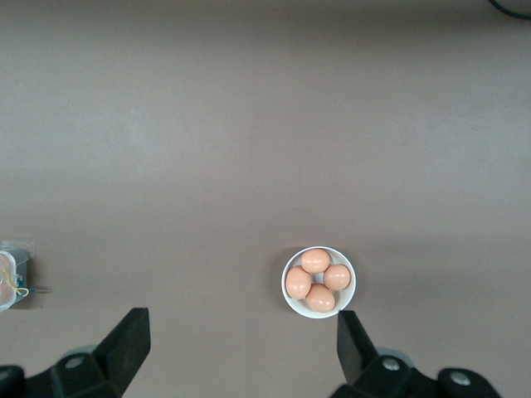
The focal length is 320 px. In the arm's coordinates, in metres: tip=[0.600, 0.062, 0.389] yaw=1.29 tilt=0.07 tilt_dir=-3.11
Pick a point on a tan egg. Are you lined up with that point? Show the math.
Tan egg: at (319, 298)
Going straight down, the gripper lands at: (264, 223)
Offset right in the image ≈ 0.087 m
Offset up in the image ≈ -0.114 m
Image right, in the arm's axes = (cos(yaw), sin(yaw)) = (cos(1.29), sin(1.29)) = (0.277, 0.961)
Image up, in the arm's axes = (-sin(yaw), cos(yaw)) = (-0.961, 0.277)
Move = offset right · image right + offset up · image up = 0.087 · (0.277, 0.961) + (-0.114) · (-0.961, 0.277) = (0.134, 0.052) m
New position = tip + move = (0.600, 0.062) + (0.134, 0.052) = (0.734, 0.114) m
Length of the move = √(0.134² + 0.052²) = 0.144 m
Lined up (within 0.02 m)? 0.144 ≥ 0.02, so no
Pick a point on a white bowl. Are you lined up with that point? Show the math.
White bowl: at (343, 296)
Going straight down, the gripper lands at: (264, 223)
Offset right in the image ≈ 0.129 m
Offset up in the image ≈ -0.117 m
Image right, in the arm's axes = (cos(yaw), sin(yaw)) = (cos(1.29), sin(1.29)) = (0.277, 0.961)
Image up, in the arm's axes = (-sin(yaw), cos(yaw)) = (-0.961, 0.277)
Move = offset right · image right + offset up · image up = 0.129 · (0.277, 0.961) + (-0.117) · (-0.961, 0.277) = (0.148, 0.092) m
New position = tip + move = (0.600, 0.062) + (0.148, 0.092) = (0.748, 0.154) m
Length of the move = √(0.148² + 0.092²) = 0.174 m
Lined up (within 0.02 m)? 0.174 ≥ 0.02, so no
